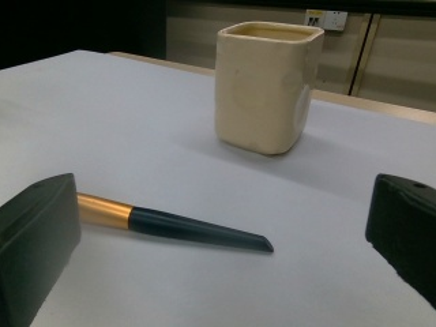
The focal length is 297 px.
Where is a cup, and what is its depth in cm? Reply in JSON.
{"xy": [265, 85], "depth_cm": 24.9}
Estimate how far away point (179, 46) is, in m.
1.753
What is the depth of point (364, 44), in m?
1.253
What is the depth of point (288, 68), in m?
0.235
